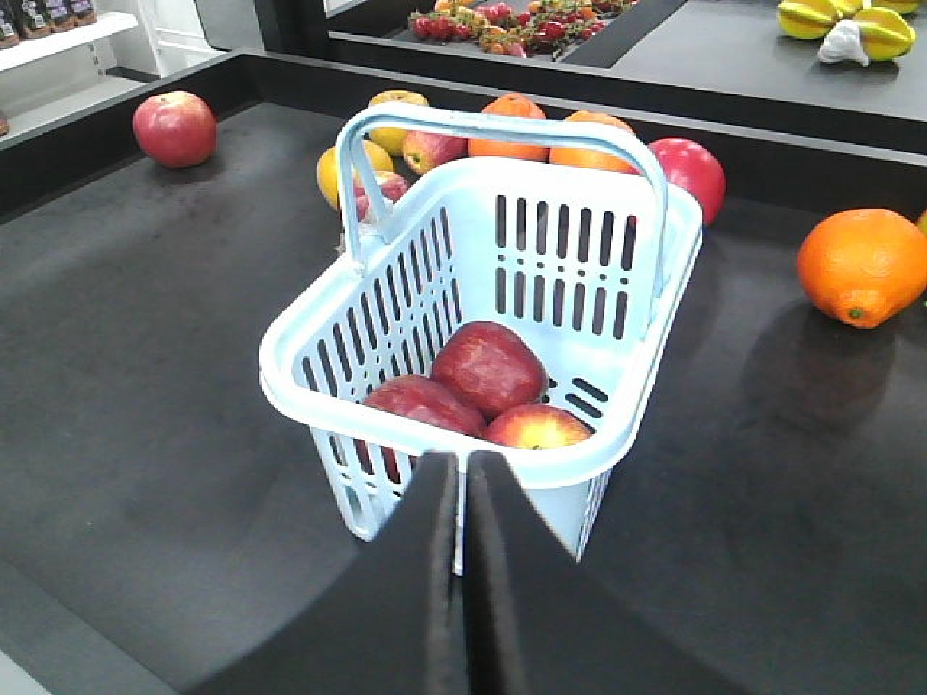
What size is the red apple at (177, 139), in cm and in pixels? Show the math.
True size ≈ 8.8 cm
Opposite edges: (168, 94), (183, 167)
Size in pixels = √((183 - 168)² + (167 - 94)²) = 75 px
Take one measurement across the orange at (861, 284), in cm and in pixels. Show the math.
True size ≈ 9.5 cm
Opposite edges: (861, 209), (861, 326)
Size in pixels = 326 - 209 = 117 px
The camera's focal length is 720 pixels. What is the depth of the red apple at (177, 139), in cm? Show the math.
Distance from the camera = focal length · true size / size in pixels = 720 · 8.8 / 75 = 84.5 cm
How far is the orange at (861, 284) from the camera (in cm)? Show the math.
Distance from the camera = focal length · true size / size in pixels = 720 · 9.5 / 117 = 58.5 cm
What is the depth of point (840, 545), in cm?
43.9
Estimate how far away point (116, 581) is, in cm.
44.9
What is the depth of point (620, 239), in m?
0.521
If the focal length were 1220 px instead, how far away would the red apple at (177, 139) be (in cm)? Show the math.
Distance from the camera = focal length · true size / size in pixels = 1220 · 8.8 / 75 = 143.1 cm
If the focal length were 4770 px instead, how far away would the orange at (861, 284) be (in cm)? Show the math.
Distance from the camera = focal length · true size / size in pixels = 4770 · 9.5 / 117 = 387.3 cm
